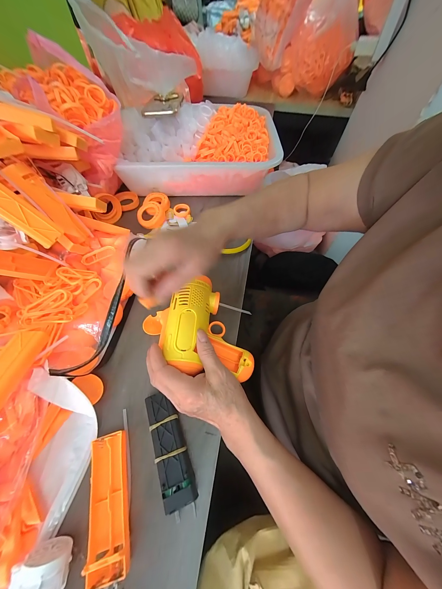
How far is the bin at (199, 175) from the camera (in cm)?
46.7
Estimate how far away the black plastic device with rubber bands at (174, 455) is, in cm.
22.8
